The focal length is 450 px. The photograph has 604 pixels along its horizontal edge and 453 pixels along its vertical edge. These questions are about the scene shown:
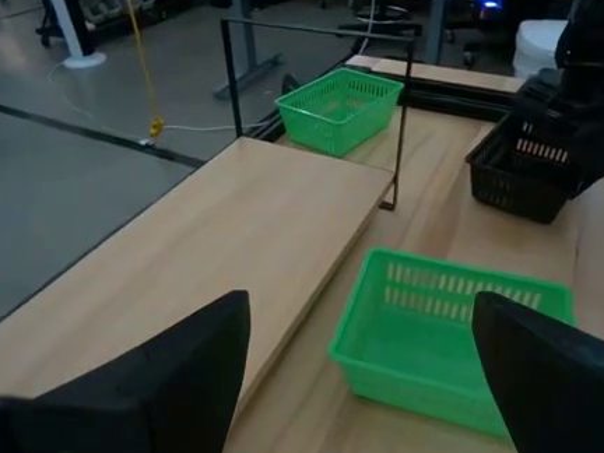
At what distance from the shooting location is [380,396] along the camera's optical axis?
30.6 centimetres

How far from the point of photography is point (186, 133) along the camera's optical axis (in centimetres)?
249.5

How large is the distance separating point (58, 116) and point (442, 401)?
2992 millimetres

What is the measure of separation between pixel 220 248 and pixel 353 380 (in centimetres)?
16.3

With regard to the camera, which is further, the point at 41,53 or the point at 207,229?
the point at 41,53

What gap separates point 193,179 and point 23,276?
1526 millimetres

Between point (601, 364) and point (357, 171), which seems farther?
point (357, 171)

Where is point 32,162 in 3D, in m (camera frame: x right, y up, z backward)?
(-1.343, 0.317, -2.333)

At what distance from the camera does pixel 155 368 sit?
0.068 meters

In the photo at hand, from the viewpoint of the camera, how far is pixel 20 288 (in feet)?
5.376

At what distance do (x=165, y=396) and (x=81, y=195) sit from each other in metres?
2.247

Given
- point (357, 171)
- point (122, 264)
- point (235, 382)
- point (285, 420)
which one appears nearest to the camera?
point (235, 382)

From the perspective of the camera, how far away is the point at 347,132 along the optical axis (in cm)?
56.7

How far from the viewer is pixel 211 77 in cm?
310.1

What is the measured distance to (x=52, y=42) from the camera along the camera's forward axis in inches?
150.81

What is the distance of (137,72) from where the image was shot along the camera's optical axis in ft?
10.611

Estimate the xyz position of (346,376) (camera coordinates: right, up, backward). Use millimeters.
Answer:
(30, -102, -303)
